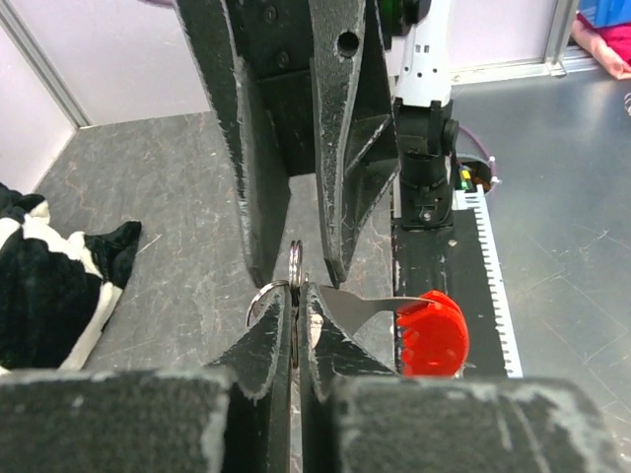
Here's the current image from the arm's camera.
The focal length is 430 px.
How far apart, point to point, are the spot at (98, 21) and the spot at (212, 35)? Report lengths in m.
~0.84 metres
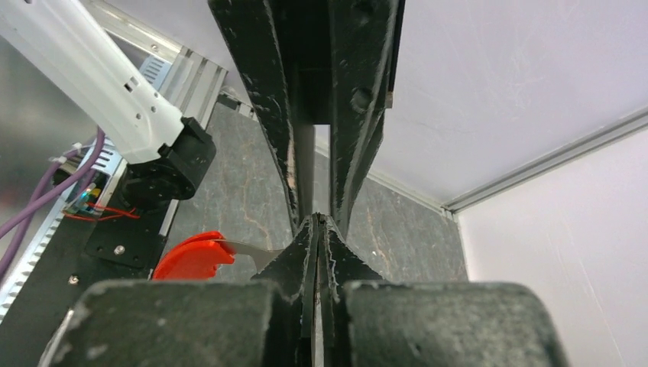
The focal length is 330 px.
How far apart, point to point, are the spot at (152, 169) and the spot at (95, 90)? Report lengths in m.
~0.09 metres
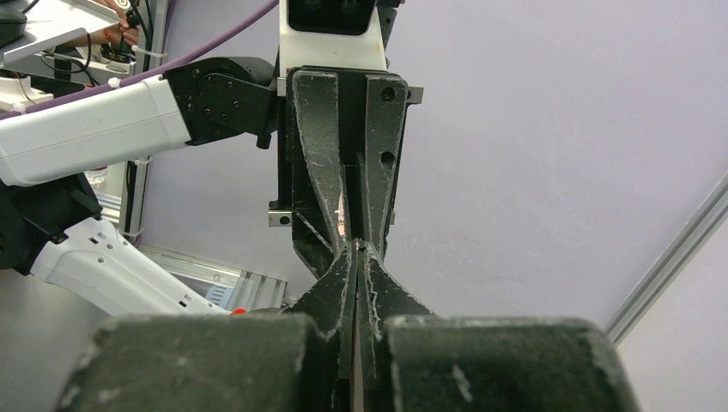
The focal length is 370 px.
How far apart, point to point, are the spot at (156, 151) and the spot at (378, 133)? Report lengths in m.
~0.21 metres
